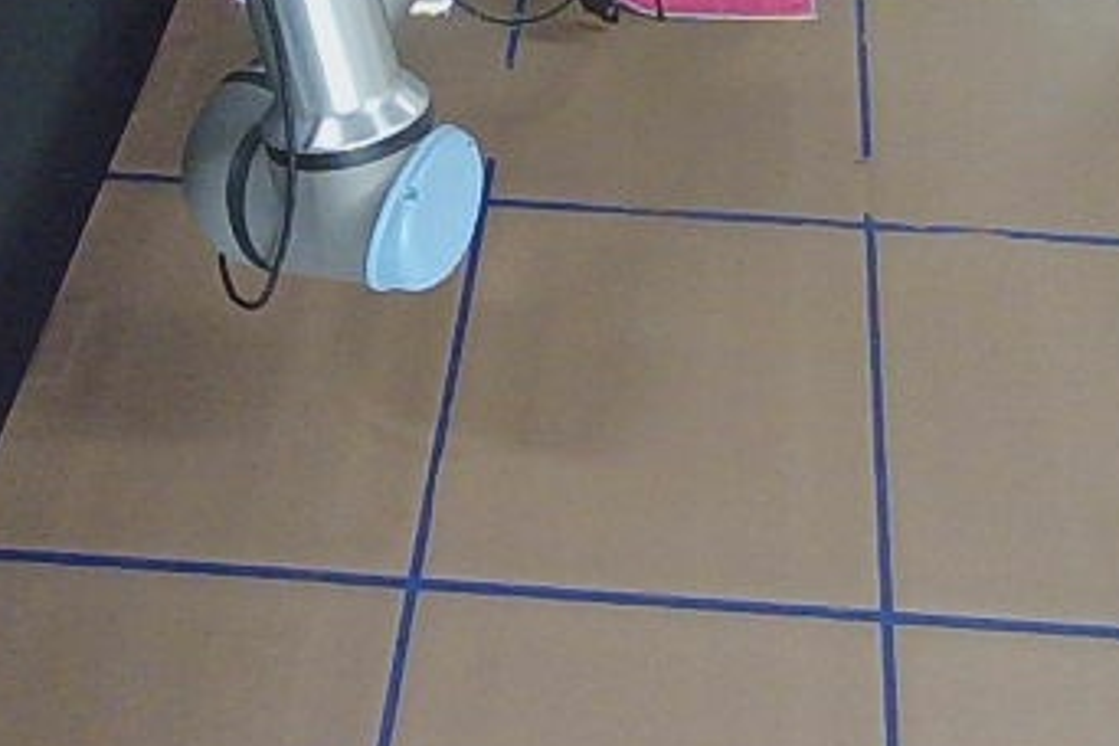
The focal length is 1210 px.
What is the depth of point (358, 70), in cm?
77.1
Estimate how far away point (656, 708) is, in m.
0.967
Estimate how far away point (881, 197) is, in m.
1.262
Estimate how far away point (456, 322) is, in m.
1.175
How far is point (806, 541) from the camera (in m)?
1.048
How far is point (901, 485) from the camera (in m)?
1.078
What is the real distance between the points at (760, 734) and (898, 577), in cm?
17.8
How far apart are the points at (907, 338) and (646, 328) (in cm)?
25.2
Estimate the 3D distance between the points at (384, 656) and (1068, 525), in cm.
59.6
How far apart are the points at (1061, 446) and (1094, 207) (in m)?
0.288
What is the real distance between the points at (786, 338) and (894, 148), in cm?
27.5
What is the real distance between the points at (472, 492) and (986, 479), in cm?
45.9
